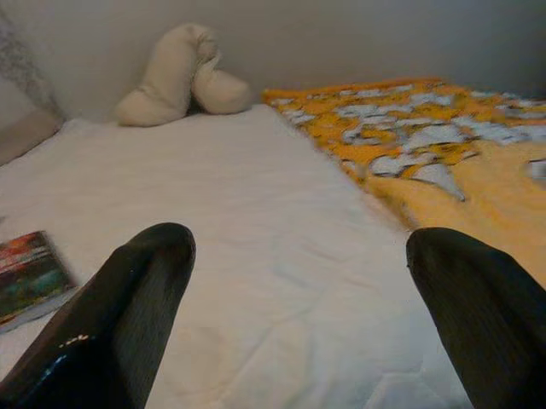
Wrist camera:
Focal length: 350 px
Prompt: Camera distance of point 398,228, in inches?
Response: About 20 inches.

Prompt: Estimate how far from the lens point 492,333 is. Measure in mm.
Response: About 68 millimeters.

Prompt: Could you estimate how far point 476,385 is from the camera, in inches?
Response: About 3 inches.

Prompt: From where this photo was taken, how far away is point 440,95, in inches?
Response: About 48 inches.

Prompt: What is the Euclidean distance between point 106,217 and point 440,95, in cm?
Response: About 115 centimeters.

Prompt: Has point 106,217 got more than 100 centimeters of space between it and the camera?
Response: Nope.

